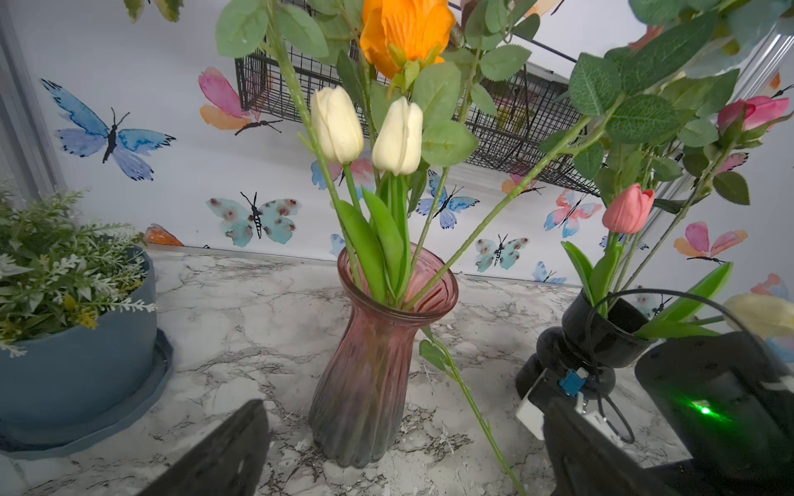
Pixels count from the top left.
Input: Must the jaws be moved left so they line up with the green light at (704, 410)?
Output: nope
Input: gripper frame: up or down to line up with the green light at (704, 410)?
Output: down
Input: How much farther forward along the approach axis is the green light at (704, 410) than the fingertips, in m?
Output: 0.037 m
